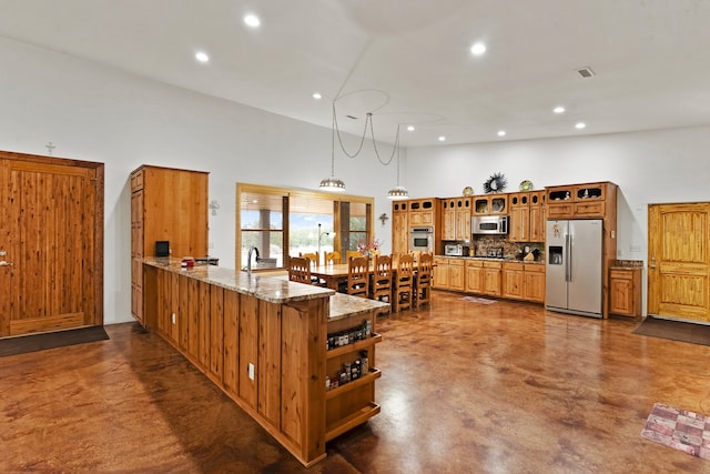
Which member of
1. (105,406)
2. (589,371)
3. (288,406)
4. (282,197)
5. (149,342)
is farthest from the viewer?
(282,197)

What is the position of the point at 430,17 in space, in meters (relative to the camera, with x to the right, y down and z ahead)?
(0.71, -2.06, 3.46)

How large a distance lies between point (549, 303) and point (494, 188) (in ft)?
9.12

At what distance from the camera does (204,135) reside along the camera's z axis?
20.2 feet

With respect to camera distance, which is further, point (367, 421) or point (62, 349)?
point (62, 349)

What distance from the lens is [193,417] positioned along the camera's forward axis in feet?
9.19

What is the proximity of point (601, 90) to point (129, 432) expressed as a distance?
250 inches

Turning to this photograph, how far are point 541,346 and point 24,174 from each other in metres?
6.96

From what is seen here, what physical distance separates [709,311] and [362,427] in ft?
21.8

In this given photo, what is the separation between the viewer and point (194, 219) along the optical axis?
537 cm

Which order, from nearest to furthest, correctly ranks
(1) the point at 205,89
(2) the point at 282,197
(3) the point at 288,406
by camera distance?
(3) the point at 288,406 → (1) the point at 205,89 → (2) the point at 282,197

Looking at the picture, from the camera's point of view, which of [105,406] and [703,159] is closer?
[105,406]

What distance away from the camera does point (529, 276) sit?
7.38m

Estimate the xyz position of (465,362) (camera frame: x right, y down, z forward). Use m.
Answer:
(1.21, 1.38, 4.04)

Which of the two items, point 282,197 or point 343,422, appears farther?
point 282,197

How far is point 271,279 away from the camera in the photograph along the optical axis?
115 inches

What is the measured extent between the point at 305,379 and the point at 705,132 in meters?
7.68

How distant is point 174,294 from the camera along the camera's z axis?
425cm

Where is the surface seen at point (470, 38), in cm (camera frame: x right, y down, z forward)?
(120, -205, 380)

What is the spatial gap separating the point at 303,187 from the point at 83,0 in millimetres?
4461

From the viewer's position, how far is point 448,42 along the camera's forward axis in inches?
154

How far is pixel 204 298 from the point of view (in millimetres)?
3457

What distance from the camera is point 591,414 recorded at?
292 centimetres
